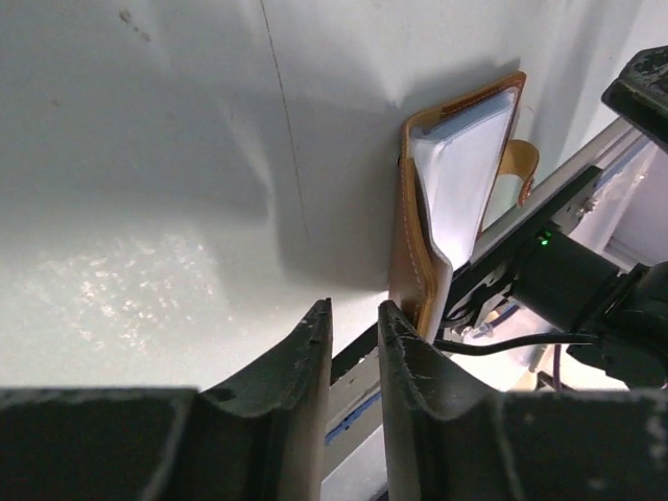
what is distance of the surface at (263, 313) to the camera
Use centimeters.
17.5 cm
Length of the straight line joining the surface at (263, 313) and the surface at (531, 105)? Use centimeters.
17.4 cm
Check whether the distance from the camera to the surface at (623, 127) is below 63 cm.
yes
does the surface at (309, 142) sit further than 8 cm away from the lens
yes
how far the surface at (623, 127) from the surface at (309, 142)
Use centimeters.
34.6 cm
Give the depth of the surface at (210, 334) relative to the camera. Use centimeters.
16.1 cm
